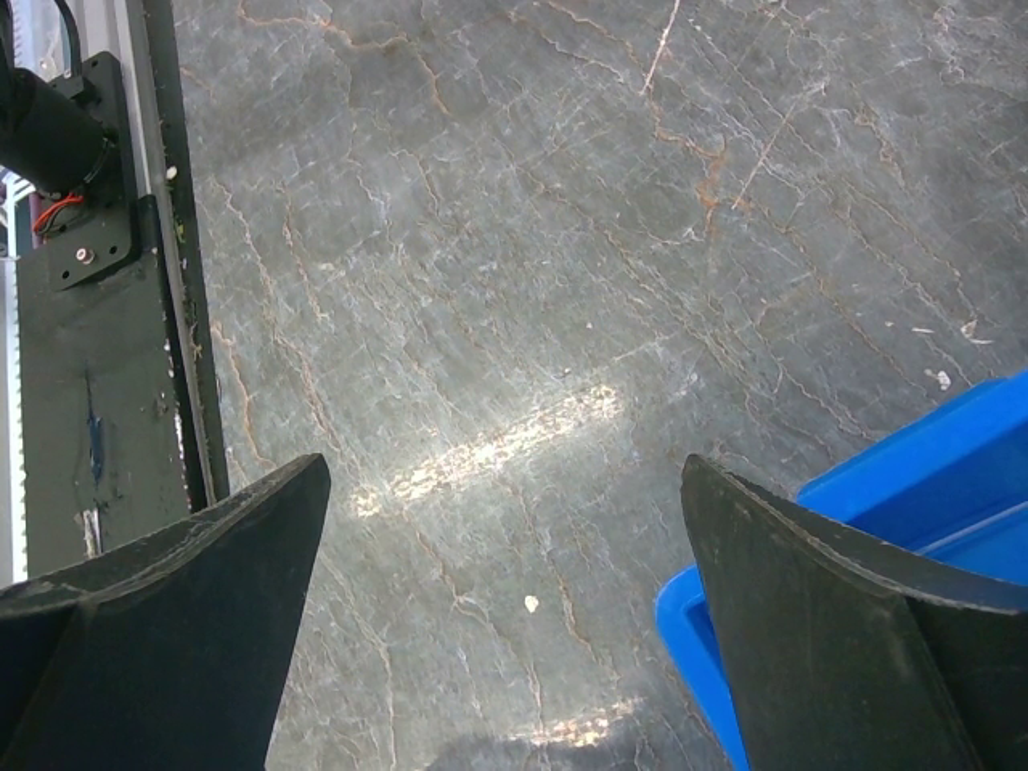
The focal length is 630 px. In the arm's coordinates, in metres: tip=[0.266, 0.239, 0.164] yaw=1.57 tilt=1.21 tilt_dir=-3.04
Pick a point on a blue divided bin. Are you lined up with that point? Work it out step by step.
Blue divided bin: at (940, 489)
Where the gripper would land if lowered straight down: (591, 534)
Error right in the image: about 0.121 m
Error up in the image: about 0.003 m
Image right, in the arm's axes = (cos(yaw), sin(yaw)) = (cos(1.57), sin(1.57)) = (0.001, 1.000)
Image up, in the arm's axes = (-sin(yaw), cos(yaw)) = (-1.000, 0.001)
Move = error right * image right + error up * image up = 0.121 * (0.001, 1.000) + 0.003 * (-1.000, 0.001) = (-0.003, 0.121) m
Goal = tip + move = (0.266, 0.239) + (-0.003, 0.121) = (0.263, 0.360) m
Length of the move = sqrt((-0.003)^2 + 0.121^2) = 0.121 m
Lined up (within 0.02 m)? 0.121 >= 0.02, so no
